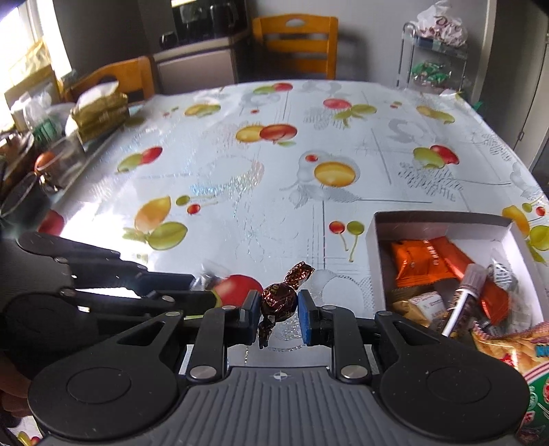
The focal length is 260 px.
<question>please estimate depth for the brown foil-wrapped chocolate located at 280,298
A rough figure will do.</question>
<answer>6 in</answer>
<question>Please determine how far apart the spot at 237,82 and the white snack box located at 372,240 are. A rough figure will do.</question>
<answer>44 in</answer>
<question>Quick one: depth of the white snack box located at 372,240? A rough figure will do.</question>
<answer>9 in</answer>
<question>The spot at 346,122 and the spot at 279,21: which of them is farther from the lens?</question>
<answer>the spot at 279,21</answer>
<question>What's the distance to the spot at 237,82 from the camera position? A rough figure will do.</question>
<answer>41 in</answer>
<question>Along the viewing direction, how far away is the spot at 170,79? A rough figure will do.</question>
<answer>39 in</answer>
